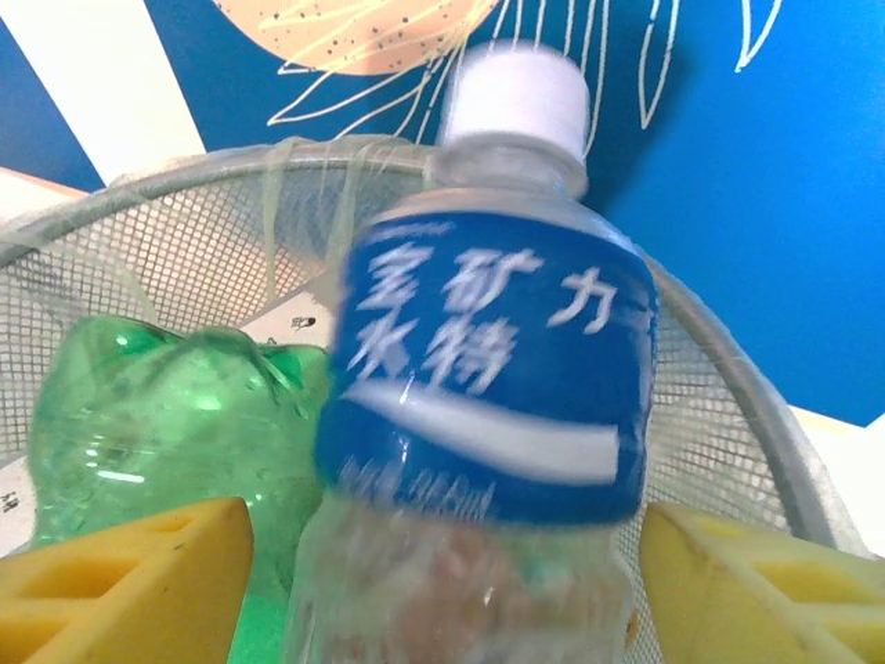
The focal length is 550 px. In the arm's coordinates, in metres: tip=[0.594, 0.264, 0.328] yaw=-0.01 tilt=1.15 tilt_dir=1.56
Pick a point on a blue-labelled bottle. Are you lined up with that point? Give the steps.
Blue-labelled bottle: at (484, 360)
Going straight down, the gripper lands at: (447, 526)
Error right in the image ≈ 0.006 m
Error up in the image ≈ 0.016 m
Image right, in the arm's axes = (cos(yaw), sin(yaw)) = (cos(-0.01), sin(-0.01)) = (1.000, -0.010)
Image up, in the arm's axes = (-sin(yaw), cos(yaw)) = (0.010, 1.000)
Move = error right · image right + error up · image up = 0.006 · (1.000, -0.010) + 0.016 · (0.010, 1.000) = (0.006, 0.016) m
Goal = tip + move = (0.594, 0.264) + (0.006, 0.016) = (0.600, 0.280) m
Distance to move = √(0.006² + 0.016²) = 0.017 m
Lined up (within 0.02 m)? 0.017 < 0.02, so yes
